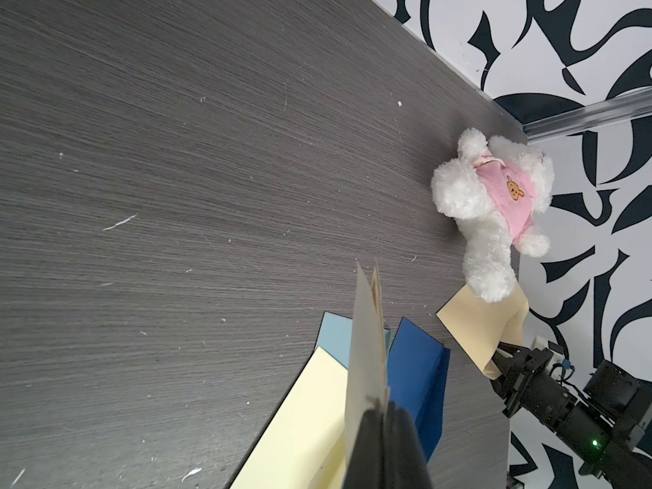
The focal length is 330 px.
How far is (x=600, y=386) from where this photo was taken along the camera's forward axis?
36.8cm

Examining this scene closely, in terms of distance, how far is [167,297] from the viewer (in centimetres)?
30.8

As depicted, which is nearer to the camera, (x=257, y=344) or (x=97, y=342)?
(x=97, y=342)

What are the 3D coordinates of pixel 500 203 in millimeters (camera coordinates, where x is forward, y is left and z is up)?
(462, -267, 59)

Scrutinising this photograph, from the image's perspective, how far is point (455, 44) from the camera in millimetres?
519

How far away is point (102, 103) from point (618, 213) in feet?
2.607

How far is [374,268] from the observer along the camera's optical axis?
0.432m

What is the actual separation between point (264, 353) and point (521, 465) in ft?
2.200

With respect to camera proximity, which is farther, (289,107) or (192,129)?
(289,107)

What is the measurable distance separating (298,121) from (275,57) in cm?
6.5

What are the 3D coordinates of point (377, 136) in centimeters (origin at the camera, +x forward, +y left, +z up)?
(44.2, -7.3, 13.9)

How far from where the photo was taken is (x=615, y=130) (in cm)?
58.1

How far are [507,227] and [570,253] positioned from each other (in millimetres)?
296

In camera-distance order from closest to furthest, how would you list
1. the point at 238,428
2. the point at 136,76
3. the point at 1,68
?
1. the point at 1,68
2. the point at 136,76
3. the point at 238,428

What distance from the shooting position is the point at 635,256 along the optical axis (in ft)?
1.729

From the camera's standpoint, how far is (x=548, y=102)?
0.622m

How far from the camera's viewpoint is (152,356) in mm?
301

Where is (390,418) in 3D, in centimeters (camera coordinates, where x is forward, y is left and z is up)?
(8.5, -1.8, -4.3)

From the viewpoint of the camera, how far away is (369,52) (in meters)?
0.439

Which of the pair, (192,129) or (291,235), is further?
(291,235)

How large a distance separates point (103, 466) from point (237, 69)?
338 millimetres

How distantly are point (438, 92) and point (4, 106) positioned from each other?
49.5 cm

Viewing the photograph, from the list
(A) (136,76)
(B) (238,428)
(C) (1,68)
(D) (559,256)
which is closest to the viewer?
(C) (1,68)
